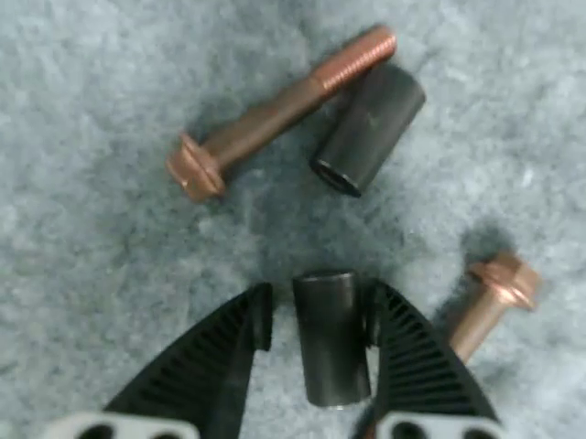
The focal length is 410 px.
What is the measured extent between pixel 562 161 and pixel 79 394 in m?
0.154

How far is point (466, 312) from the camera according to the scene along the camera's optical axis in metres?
0.117

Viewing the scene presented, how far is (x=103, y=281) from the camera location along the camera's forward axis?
113 mm

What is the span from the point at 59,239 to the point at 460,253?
4.42 inches

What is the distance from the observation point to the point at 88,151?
0.373 ft

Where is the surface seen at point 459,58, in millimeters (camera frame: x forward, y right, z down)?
(123, 46, -48)

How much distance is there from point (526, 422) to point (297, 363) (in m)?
0.070

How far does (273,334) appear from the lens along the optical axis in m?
0.117

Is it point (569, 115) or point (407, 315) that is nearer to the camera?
point (407, 315)

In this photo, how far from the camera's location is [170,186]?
11.5cm

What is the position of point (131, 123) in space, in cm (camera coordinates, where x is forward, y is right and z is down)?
(11.4, -4.8, -2.7)

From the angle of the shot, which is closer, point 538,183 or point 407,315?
point 407,315

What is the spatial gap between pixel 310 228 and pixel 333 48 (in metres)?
0.052

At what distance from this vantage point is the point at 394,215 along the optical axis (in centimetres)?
11.9

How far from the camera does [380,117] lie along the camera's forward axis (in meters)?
0.108

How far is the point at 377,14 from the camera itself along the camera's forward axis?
12.1cm

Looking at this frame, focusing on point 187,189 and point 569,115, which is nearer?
point 187,189

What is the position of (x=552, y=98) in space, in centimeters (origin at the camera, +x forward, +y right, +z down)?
(12.5, 7.5, -3.7)

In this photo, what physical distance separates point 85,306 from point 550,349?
13.3 centimetres

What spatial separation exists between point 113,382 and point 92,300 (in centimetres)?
2.3

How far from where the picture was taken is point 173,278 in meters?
0.114
